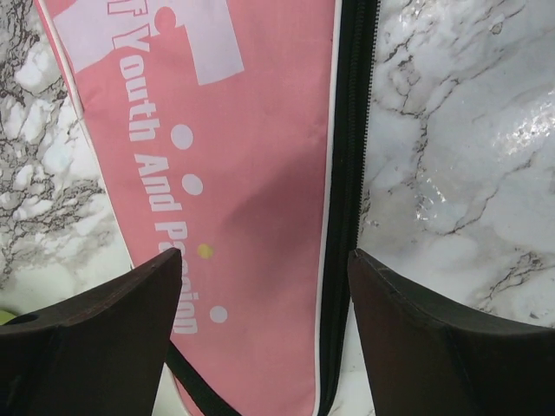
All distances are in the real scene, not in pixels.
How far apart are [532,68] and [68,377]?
19.2cm

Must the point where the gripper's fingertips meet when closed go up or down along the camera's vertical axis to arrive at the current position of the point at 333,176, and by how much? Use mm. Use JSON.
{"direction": "up", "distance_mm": 36}

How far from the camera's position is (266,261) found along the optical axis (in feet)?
0.594

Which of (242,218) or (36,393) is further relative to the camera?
(242,218)

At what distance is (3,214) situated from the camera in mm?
248

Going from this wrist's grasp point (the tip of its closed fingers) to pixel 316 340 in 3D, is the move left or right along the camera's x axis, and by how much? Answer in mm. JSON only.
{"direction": "right", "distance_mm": 27}

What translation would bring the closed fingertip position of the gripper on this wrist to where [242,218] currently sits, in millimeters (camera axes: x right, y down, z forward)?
(-13, -15, 26)

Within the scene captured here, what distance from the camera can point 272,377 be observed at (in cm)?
20.1

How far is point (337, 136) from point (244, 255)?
7.8cm

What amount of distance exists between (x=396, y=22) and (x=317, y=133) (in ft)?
0.197

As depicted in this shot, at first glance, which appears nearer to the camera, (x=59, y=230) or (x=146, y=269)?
(x=146, y=269)

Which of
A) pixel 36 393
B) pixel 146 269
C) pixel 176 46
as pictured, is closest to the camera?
pixel 36 393

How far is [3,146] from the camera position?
228mm

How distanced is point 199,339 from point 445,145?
170mm

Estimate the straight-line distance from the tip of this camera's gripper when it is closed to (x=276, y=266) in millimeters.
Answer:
34

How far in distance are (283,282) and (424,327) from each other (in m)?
0.116

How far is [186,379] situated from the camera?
20.7 centimetres

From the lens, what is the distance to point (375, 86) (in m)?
0.159

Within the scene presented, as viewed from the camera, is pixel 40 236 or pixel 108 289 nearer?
pixel 108 289

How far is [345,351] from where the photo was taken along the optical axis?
208mm

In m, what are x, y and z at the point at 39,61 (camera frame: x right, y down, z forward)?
(-0.144, -0.091, 0.201)

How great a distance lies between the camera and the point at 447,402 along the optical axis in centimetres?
6.5

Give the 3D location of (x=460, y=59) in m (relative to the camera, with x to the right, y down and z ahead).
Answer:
(0.079, -0.067, 0.147)

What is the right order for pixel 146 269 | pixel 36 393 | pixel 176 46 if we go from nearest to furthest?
pixel 36 393 < pixel 146 269 < pixel 176 46

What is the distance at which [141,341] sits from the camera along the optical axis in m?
0.104

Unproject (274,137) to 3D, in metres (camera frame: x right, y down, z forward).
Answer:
(-0.002, -0.035, 0.158)

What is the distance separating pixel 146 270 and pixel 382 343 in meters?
0.079
